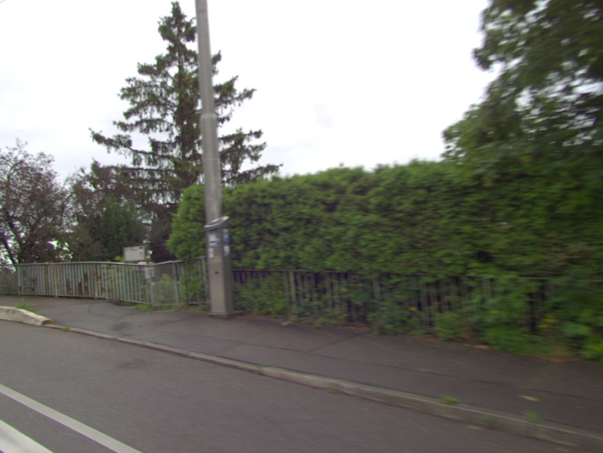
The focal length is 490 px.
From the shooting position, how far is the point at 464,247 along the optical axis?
6.85 m

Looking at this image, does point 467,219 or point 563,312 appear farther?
point 467,219

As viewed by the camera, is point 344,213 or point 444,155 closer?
point 344,213

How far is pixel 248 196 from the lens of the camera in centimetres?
927

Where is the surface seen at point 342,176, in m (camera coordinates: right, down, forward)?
(0.69, -0.84, 8.68)

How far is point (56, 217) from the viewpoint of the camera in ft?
48.9

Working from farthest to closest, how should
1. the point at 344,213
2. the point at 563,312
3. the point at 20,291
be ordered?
the point at 20,291, the point at 344,213, the point at 563,312

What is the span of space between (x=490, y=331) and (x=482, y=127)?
11.4 ft

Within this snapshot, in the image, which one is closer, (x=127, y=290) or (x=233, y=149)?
(x=127, y=290)

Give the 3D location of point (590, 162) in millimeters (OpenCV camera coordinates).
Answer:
(3232, -692, 6063)

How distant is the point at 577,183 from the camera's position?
19.1ft

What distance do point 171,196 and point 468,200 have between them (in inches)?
659

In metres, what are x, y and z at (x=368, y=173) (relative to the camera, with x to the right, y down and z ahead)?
(1.13, -0.88, 8.71)

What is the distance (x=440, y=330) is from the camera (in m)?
6.94

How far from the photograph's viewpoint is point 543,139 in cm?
686

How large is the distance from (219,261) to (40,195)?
10.8m

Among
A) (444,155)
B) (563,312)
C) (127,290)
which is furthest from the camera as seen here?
(127,290)

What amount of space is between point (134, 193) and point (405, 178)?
15632 millimetres

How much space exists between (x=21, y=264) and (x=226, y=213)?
9593 millimetres

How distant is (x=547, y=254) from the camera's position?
6.35 m

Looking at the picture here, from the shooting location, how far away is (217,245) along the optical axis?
28.9 ft

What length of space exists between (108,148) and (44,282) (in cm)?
914

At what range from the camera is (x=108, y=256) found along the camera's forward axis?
1549 centimetres
